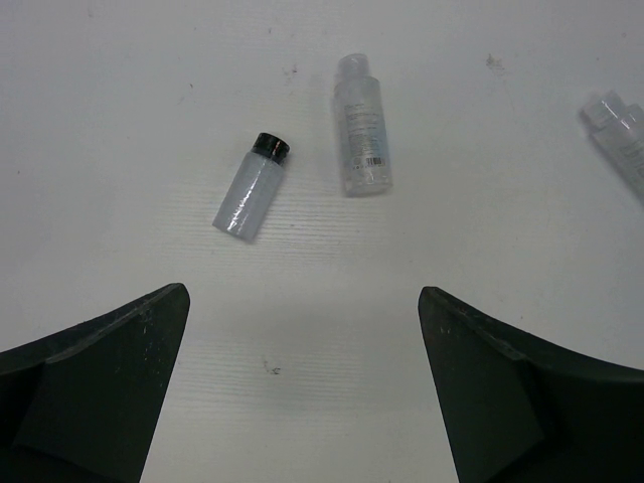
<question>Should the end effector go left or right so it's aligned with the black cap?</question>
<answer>Left.</answer>
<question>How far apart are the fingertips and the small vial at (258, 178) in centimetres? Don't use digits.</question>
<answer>Twenty centimetres.</answer>
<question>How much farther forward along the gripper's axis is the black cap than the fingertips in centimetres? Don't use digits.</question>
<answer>Nineteen centimetres.</answer>
